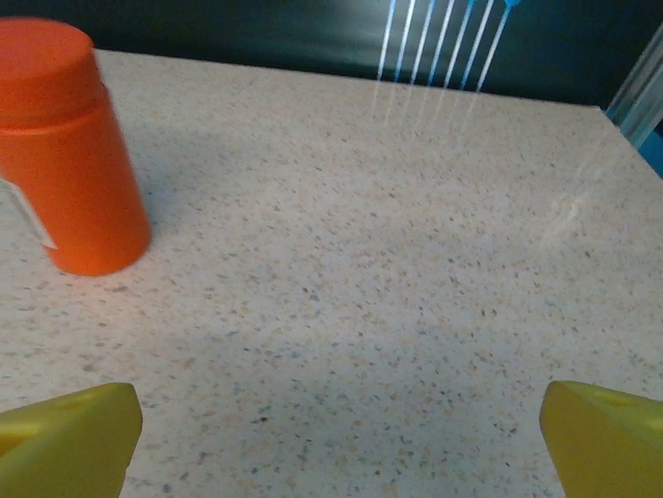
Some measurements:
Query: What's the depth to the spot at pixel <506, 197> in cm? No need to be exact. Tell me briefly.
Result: Maybe 30cm.
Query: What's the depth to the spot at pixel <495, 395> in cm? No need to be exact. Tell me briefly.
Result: Maybe 19cm.
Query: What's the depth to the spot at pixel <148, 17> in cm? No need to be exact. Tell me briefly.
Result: Maybe 40cm.
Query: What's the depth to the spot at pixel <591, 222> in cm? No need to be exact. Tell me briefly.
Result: Maybe 29cm.
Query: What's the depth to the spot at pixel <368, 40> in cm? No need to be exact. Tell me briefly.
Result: Maybe 41cm.
